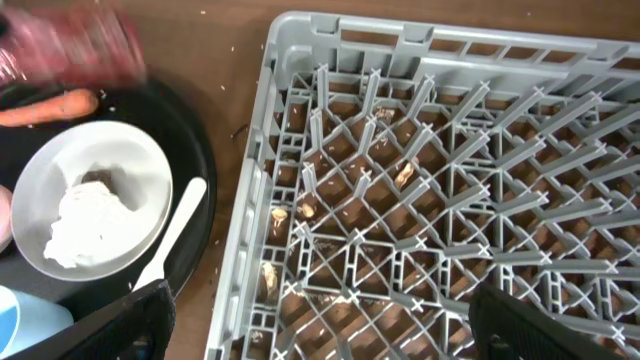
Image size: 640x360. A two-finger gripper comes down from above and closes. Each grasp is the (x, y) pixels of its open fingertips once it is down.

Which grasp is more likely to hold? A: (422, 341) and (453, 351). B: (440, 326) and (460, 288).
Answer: B

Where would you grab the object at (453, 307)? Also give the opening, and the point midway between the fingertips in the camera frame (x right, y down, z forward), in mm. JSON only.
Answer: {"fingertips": [[431, 308], [461, 319]], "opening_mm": 31, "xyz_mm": [129, 135, 324]}

